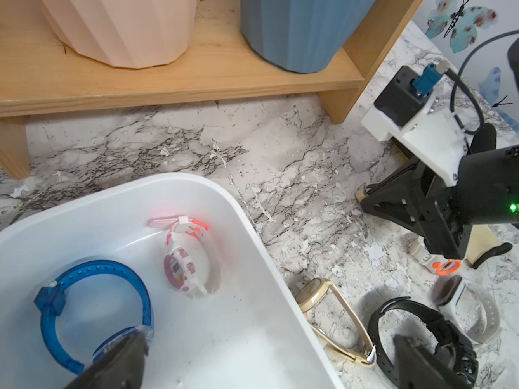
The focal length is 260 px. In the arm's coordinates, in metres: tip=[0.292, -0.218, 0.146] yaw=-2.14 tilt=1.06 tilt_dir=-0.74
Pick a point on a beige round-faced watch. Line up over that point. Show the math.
Beige round-faced watch: at (355, 356)
Where the gripper would land: (218, 363)
Error right in the picture ≈ 0.116 m
Error up in the picture ≈ 0.006 m
Picture right, in the arm's axes = (cos(yaw), sin(yaw)) = (cos(-2.14), sin(-2.14)) = (-0.539, -0.842)
Picture up, in the arm's axes = (-sin(yaw), cos(yaw)) = (0.842, -0.539)
Move = error right · picture right + error up · picture up = 0.116 · (-0.539, -0.842) + 0.006 · (0.842, -0.539) = (-0.057, -0.101) m
New position = tip + move = (0.292, -0.218) + (-0.057, -0.101) = (0.235, -0.319) m
Length of the move = √((-0.057)² + (-0.101)²) = 0.116 m
Lined up before moving (within 0.02 m)? 0.116 ≥ 0.02, so no
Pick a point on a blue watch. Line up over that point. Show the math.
Blue watch: at (50, 299)
Where the gripper would land: (218, 363)
Error right in the picture ≈ -0.118 m
Error up in the picture ≈ 0.032 m
Picture right, in the arm's axes = (cos(yaw), sin(yaw)) = (cos(-2.14), sin(-2.14)) = (-0.539, -0.842)
Picture up, in the arm's axes = (-sin(yaw), cos(yaw)) = (0.842, -0.539)
Move = error right · picture right + error up · picture up = -0.118 · (-0.539, -0.842) + 0.032 · (0.842, -0.539) = (0.091, 0.082) m
New position = tip + move = (0.292, -0.218) + (0.091, 0.082) = (0.383, -0.136) m
Length of the move = √(0.091² + 0.082²) = 0.122 m
Lined up before moving (within 0.02 m)? 0.122 ≥ 0.02, so no
